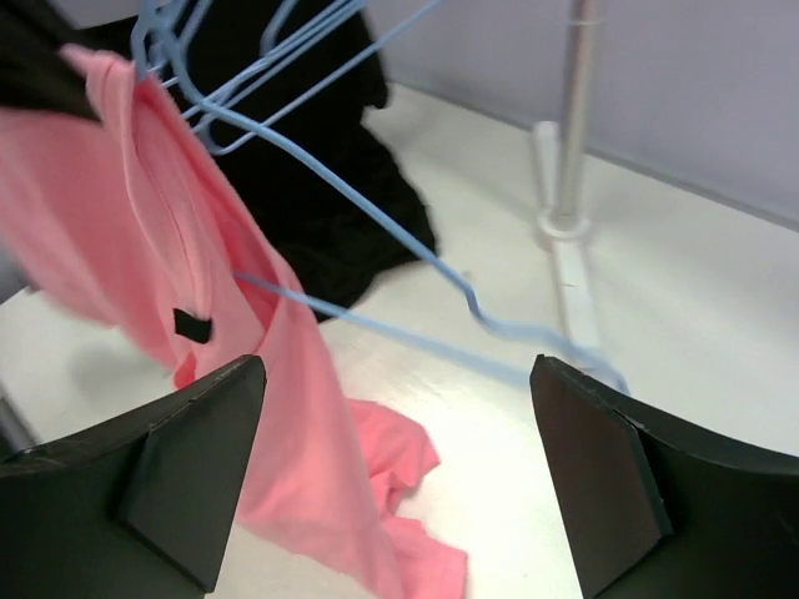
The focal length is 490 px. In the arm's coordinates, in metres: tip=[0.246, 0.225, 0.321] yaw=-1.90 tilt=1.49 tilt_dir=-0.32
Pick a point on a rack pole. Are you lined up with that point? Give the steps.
Rack pole: at (576, 71)
Going straight down, the gripper lands at: (449, 551)
Offset right in the picture ≈ 0.139 m
Offset up in the picture ≈ 0.329 m
Picture right, in the arm's axes = (cos(yaw), sin(yaw)) = (cos(-1.90), sin(-1.90)) = (-0.323, -0.946)
Picture up, in the arm's axes = (-sin(yaw), cos(yaw)) = (0.946, -0.323)
Move = offset right · picture right + offset up · picture up = 0.139 · (-0.323, -0.946) + 0.329 · (0.946, -0.323) = (0.266, -0.238) m
Goal = tip + move = (0.246, 0.225) + (0.266, -0.238) = (0.512, -0.013) m
Length of the move = √(0.266² + (-0.238)²) = 0.357 m
Lined up (within 0.02 m)? 0.357 ≥ 0.02, so no
